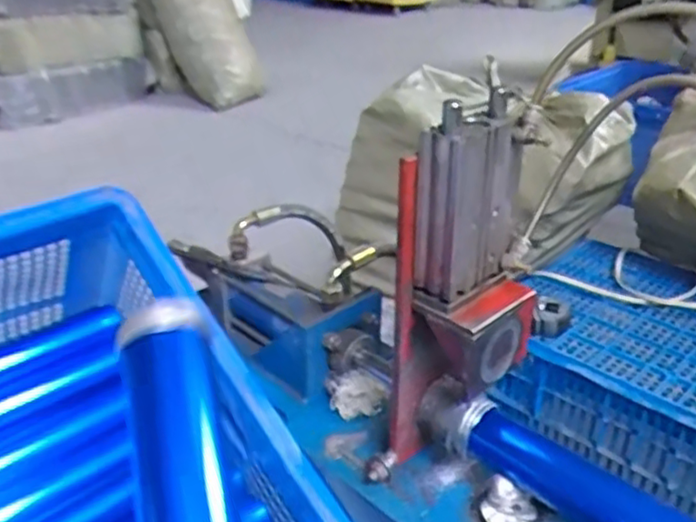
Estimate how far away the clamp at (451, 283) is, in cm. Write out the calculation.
Endpoints: (448, 100), (408, 458)
Real size ≈ 30.7 cm
Size in pixels = √((448 - 408)² + (458 - 100)²) = 360 px
Focal length ≈ 670 px
Depth = focal length · real size / size in pixels = 670 · 30.7 / 360 = 57.1 cm
